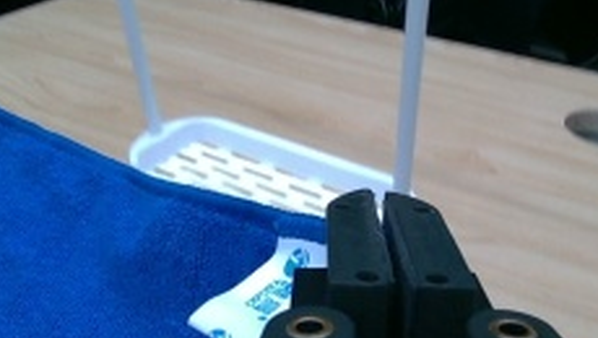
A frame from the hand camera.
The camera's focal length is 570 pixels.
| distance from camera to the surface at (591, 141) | 13.9 inches |
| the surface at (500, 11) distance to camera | 65.9 inches |
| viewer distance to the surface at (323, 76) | 17.6 inches |
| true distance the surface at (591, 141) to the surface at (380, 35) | 8.8 inches |
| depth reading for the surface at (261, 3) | 23.4 inches |
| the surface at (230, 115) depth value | 15.8 inches |
